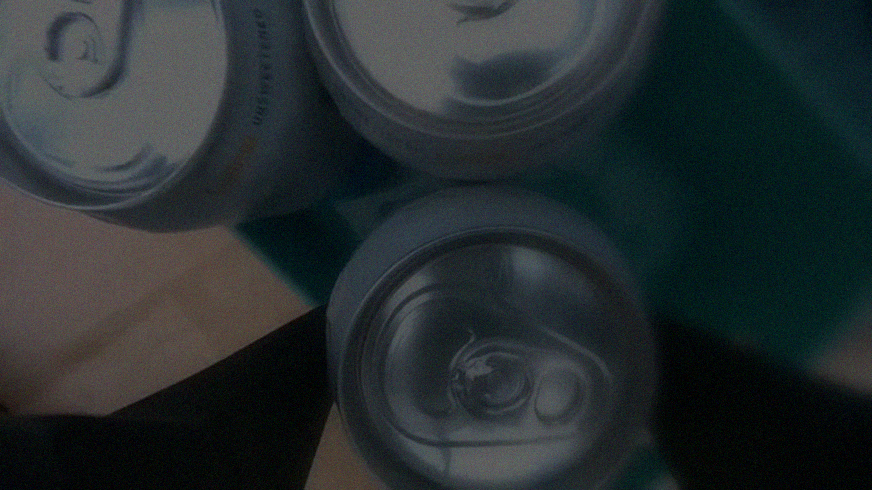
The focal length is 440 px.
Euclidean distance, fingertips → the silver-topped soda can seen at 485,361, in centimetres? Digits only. 3.5
